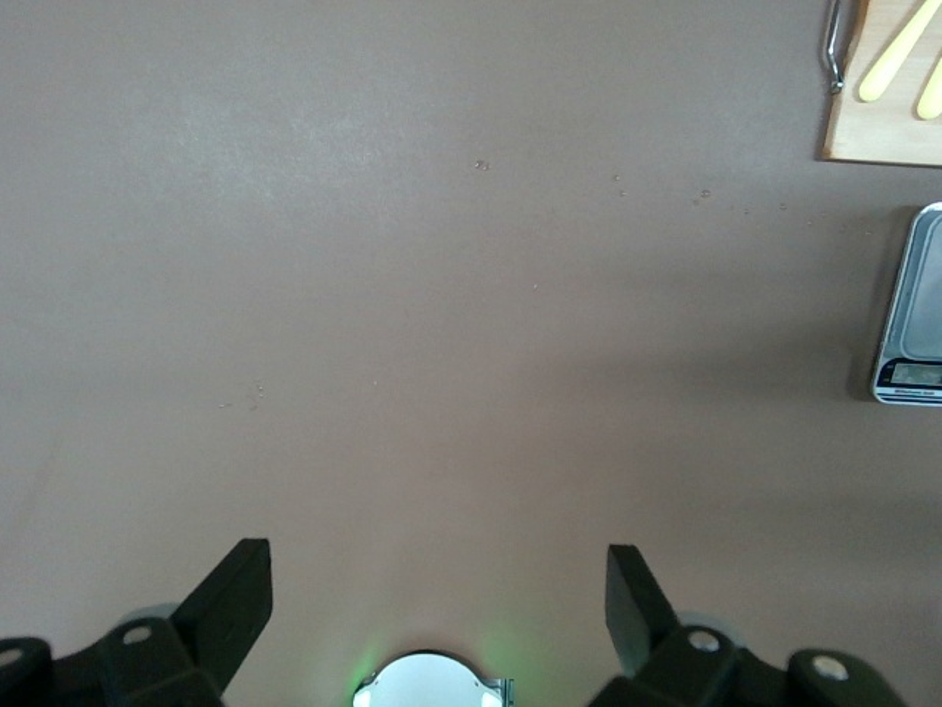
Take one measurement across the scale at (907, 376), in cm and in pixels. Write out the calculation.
True size ≈ 17.2 cm
Edge pixels: (907, 240), (907, 404)
Size in pixels = 404 − 240 = 164 px
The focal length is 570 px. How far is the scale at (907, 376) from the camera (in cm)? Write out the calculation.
Distance = focal length × true size ÷ size in pixels = 570 × 17.2 ÷ 164 = 59.8 cm
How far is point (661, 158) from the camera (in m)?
0.554
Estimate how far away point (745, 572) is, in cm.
67.7
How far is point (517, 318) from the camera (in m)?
0.599
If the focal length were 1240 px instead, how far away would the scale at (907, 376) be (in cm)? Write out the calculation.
Distance = focal length × true size ÷ size in pixels = 1240 × 17.2 ÷ 164 = 130.0 cm
